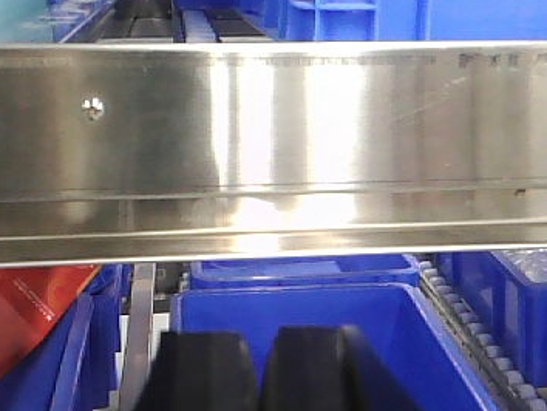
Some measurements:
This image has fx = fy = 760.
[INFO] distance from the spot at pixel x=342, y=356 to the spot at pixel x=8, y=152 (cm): 24.0
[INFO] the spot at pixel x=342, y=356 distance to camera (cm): 10.5
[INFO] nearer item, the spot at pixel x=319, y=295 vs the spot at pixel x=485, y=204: spot at pixel x=485, y=204
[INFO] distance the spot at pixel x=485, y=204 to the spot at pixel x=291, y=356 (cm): 26.2
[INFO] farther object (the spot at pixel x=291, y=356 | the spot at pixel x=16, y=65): spot at pixel x=16, y=65
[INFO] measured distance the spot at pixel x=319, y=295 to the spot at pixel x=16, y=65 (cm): 67.9
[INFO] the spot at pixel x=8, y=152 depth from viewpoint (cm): 31.0
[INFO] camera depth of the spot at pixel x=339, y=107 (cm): 32.6
